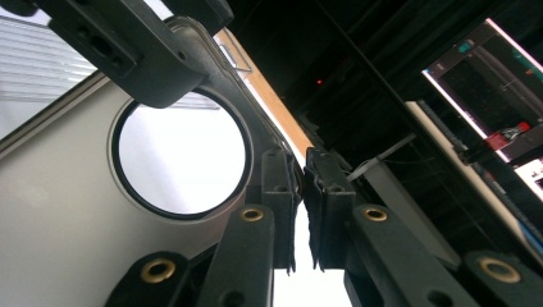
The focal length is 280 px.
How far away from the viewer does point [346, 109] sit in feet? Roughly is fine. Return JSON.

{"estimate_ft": 7}

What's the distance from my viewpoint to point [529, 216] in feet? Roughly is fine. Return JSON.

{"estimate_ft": 5}

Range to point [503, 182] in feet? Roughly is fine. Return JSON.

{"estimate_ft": 5}

